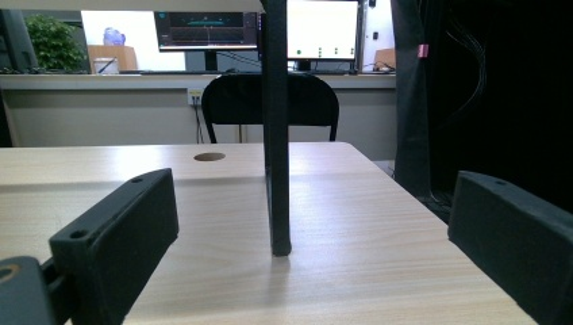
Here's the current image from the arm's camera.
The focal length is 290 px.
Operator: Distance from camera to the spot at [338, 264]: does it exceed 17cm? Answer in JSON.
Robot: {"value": true}
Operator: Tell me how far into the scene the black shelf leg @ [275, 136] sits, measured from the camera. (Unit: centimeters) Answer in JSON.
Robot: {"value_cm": 19.3}
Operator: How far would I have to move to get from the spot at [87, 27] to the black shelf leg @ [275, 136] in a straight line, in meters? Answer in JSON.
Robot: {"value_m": 5.164}
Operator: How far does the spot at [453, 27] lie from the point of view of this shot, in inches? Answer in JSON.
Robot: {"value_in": 46.7}
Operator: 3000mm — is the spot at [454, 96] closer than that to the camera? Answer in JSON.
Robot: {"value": true}
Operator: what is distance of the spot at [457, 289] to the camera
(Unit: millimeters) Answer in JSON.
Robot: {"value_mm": 191}
